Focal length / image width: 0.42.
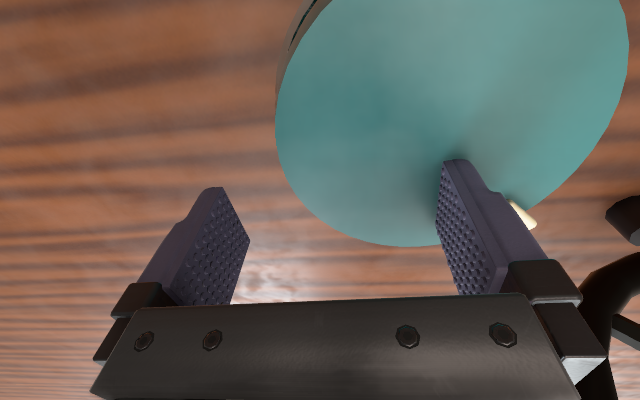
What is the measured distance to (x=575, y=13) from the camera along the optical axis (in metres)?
0.079

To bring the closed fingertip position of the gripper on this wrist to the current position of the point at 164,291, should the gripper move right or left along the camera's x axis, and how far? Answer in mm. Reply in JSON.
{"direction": "left", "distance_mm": 55}

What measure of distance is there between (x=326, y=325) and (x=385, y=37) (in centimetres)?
8.2

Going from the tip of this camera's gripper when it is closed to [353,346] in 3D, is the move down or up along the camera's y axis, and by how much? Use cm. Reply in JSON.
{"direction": "down", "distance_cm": 2.7}

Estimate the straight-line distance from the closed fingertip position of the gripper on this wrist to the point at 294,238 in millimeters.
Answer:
191

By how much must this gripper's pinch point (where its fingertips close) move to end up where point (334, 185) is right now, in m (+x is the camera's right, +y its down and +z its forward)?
(0.001, -0.009, -0.009)

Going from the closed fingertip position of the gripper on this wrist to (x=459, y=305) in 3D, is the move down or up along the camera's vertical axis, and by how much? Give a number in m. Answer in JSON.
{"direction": "down", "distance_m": 0.020}

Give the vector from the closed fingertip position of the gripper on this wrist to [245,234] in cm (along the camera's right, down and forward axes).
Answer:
(-4.4, 1.5, 1.2)

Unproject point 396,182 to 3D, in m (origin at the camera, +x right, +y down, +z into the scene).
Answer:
(0.033, -0.007, 0.120)

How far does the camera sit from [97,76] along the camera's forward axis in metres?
0.207

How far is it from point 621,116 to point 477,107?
8.00 inches

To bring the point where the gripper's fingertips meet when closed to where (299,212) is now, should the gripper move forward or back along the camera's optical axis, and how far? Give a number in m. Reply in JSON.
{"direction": "forward", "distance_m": 0.157}

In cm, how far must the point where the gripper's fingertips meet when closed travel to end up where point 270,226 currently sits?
18.4

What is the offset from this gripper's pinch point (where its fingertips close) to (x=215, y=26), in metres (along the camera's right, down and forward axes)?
(-0.074, -0.116, 0.051)

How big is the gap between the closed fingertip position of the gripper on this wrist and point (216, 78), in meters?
0.142

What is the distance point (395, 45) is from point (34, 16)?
243 mm

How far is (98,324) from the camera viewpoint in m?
0.488

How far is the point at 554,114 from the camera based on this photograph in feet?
0.319

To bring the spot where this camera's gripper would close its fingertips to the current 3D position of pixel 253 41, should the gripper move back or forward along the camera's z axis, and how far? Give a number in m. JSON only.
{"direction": "forward", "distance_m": 0.056}

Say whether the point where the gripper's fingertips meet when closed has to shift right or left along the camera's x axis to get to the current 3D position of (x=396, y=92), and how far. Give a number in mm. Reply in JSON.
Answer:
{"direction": "right", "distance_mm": 20}
